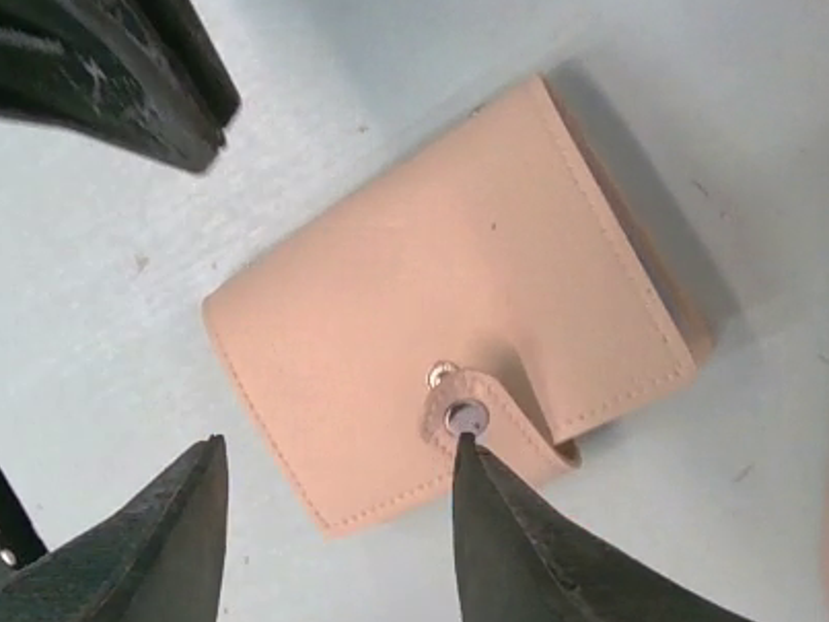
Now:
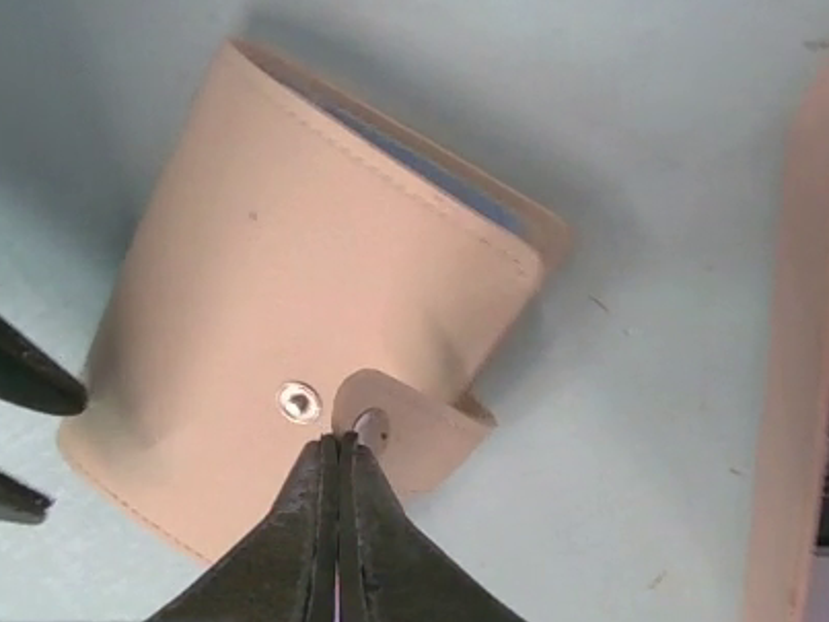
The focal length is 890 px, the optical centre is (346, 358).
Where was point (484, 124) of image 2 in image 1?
[600, 17]
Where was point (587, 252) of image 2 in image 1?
[688, 137]
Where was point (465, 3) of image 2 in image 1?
out of view
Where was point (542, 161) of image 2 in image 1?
[650, 51]
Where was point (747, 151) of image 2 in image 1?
out of view
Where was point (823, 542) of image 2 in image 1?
out of view
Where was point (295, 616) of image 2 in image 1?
on the gripper
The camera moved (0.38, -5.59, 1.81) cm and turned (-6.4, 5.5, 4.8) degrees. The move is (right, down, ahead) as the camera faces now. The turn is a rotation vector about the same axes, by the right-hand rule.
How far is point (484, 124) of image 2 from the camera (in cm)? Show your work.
Match in image 1: (600, 17)
Lens distortion: small
Corrected for the turn = (600, 17) rotated by (6.4, -5.5, -4.8) degrees = (486, -111)
Disparity in y = -111 - 124 = -235 px
Pixels from centre = -111 - 358 = -469 px
Depth = (focal length * move down - pixels from centre * move ahead) / disparity = (890 * (-5.59) - (-469) * 1.81) / (-235) = (-4975.1 - (-848.89)) / (-235) = -4126.21 / (-235) = 17.6 cm
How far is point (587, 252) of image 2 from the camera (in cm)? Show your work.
Match in image 1: (688, 137)
Lens distortion: small
Corrected for the turn = (688, 137) rotated by (6.4, -5.5, -4.8) degrees = (580, 12)
Disparity in y = 12 - 252 = -240 px
Pixels from centre = 12 - 358 = -346 px
Depth = (focal length * move down - pixels from centre * move ahead) / disparity = (890 * (-5.59) - (-346) * 1.81) / (-240) = (-4975.1 - (-626.26)) / (-240) = -4348.84 / (-240) = 18.1 cm
